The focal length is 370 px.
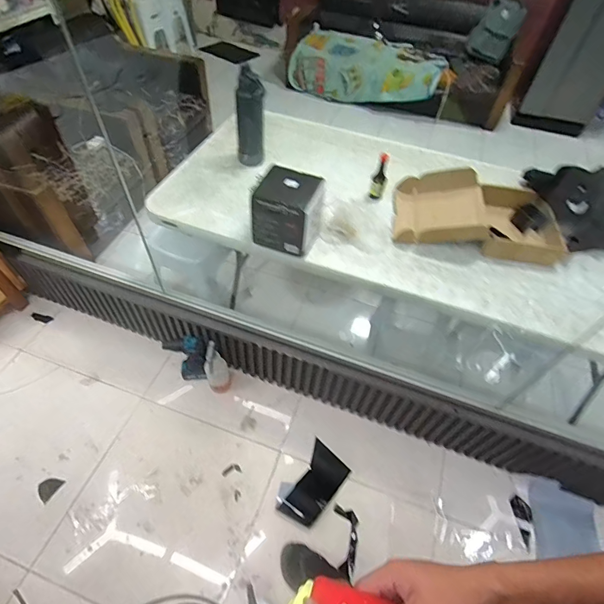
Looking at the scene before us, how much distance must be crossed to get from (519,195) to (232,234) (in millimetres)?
901

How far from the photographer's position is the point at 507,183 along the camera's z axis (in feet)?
4.40

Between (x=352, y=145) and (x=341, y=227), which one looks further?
(x=352, y=145)

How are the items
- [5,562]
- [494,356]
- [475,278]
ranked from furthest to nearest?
[494,356] → [5,562] → [475,278]

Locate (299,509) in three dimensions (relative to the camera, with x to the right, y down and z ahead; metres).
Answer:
(-0.007, 0.725, 1.292)

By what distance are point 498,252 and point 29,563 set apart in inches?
67.96

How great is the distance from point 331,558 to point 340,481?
0.24 metres

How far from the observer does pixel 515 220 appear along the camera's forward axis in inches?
46.93

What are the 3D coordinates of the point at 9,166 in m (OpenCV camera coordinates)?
(-1.157, -0.539, 1.463)

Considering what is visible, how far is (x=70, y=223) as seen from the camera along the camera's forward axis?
1.69m

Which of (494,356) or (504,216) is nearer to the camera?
(504,216)

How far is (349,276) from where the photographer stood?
1047 mm

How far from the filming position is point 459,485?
1.37m

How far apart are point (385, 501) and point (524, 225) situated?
1061 millimetres

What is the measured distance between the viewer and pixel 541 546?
1.27 m

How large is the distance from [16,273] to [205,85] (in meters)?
1.70

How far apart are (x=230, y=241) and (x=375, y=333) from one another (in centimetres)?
103.3

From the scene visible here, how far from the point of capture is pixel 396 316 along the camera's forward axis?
183.6cm

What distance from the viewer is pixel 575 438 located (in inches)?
46.49

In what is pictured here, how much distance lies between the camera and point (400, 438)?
1.47 m

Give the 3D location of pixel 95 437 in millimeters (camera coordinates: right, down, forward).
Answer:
(-784, 516, 1401)

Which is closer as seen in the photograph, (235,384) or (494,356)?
(235,384)

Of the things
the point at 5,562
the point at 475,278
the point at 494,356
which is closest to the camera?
the point at 475,278
